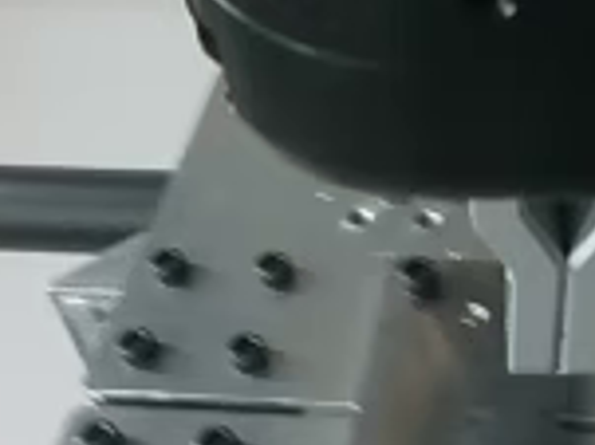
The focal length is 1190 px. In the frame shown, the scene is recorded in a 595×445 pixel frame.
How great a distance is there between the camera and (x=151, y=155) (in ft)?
4.889

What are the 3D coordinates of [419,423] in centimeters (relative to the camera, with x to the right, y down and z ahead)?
(2.9, 4.8, 28.5)

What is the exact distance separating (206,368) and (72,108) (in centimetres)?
131.1

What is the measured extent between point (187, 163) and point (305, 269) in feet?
0.212

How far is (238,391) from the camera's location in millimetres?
308

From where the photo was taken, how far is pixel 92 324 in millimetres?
361

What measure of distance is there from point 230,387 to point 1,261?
1.183 m

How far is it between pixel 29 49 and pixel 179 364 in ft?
4.737

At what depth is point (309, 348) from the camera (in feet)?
1.031

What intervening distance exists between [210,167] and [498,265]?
10.7 centimetres

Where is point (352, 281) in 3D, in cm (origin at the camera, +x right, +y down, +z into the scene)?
(1.5, 1.6, 32.9)

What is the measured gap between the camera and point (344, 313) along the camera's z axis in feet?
1.052

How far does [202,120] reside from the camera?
0.395m

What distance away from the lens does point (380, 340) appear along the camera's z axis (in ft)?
1.004

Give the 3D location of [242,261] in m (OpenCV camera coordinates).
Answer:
(-0.015, 0.011, 0.343)

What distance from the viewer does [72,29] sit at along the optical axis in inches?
67.75

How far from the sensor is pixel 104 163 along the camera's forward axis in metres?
1.498
